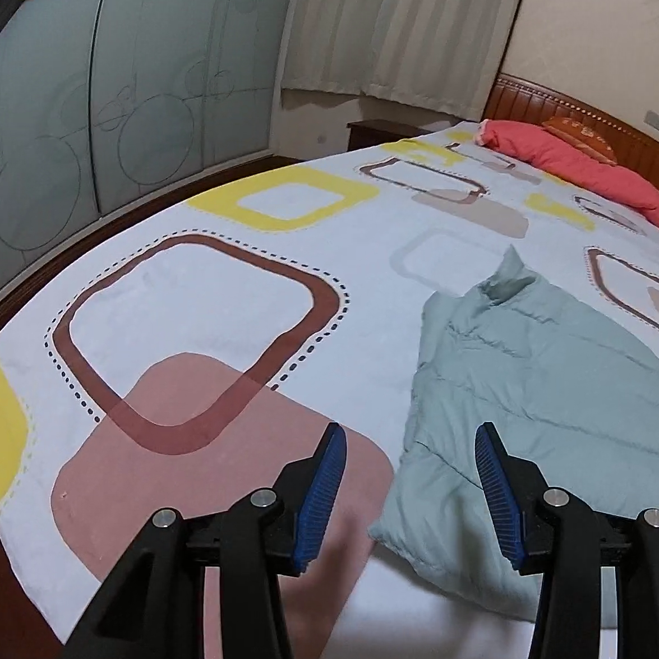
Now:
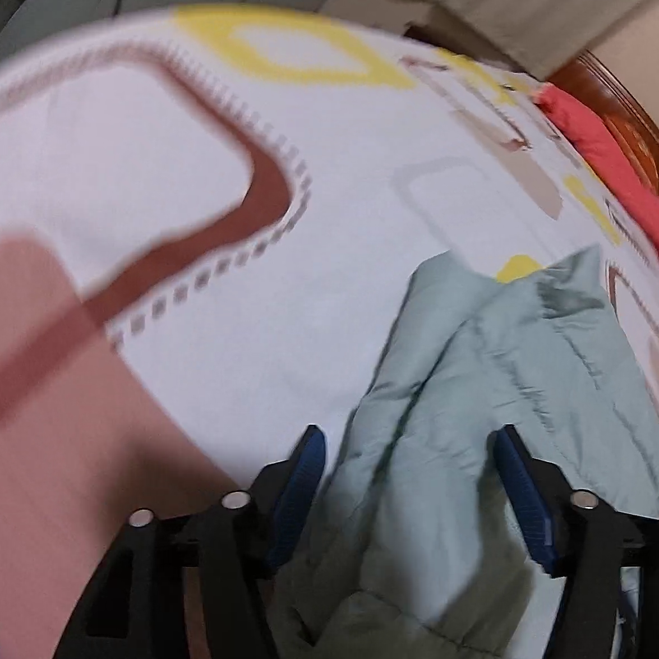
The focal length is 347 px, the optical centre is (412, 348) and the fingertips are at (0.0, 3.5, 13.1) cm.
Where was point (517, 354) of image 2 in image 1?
[478, 330]
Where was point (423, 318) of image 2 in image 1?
[431, 329]
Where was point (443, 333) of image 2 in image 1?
[439, 333]
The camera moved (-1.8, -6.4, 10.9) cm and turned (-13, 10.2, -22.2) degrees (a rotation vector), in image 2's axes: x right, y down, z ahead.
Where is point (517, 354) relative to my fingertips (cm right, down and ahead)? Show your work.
In image 1: (478, 330)
Lens distortion: small
Corrected for the turn = (478, 330) rotated by (13, -10.2, 22.2) degrees = (435, 267)
Parallax in y = 267 - 354 = -87 px
Pixels from centre = 267 - 348 = -81 px
Depth = (focal length * move down - pixels from centre * move ahead) / parallax = (347 * (-6.4) - (-81) * 10.9) / (-87) = (-2220.8 - (-882.9)) / (-87) = -1337.9 / (-87) = 15.4 cm
Right of the camera = (x - centre x) * depth / focal length = (517 - 412) * 15.4 / 347 = 4.7 cm
Down from the camera = (y - centre y) * depth / focal length = (354 - 348) * 15.4 / 347 = 0.3 cm
From the fingertips = (right, down, depth) - fingertips = (4.7, 0.3, 15.4) - (0.0, 3.5, 13.1) = (4.7, -3.2, 2.3) cm
Is that point where the fingertips would close? no
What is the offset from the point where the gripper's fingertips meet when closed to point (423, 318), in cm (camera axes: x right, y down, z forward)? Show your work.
In image 1: (431, 329)
Lens distortion: small
Corrected for the turn = (431, 329) rotated by (13, -10.2, 22.2) degrees = (392, 246)
Parallax in y = 246 - 318 = -72 px
Pixels from centre = 246 - 348 = -102 px
Depth = (focal length * move down - pixels from centre * move ahead) / parallax = (347 * (-6.4) - (-102) * 10.9) / (-72) = (-2220.8 - (-1111.8)) / (-72) = -1109 / (-72) = 15.4 cm
Right of the camera = (x - centre x) * depth / focal length = (423 - 412) * 15.4 / 347 = 0.5 cm
Down from the camera = (y - centre y) * depth / focal length = (318 - 348) * 15.4 / 347 = -1.3 cm
From the fingertips = (right, down, depth) - fingertips = (0.5, -1.3, 15.4) - (0.0, 3.5, 13.1) = (0.5, -4.8, 2.3) cm
Is that point where the fingertips would close? no
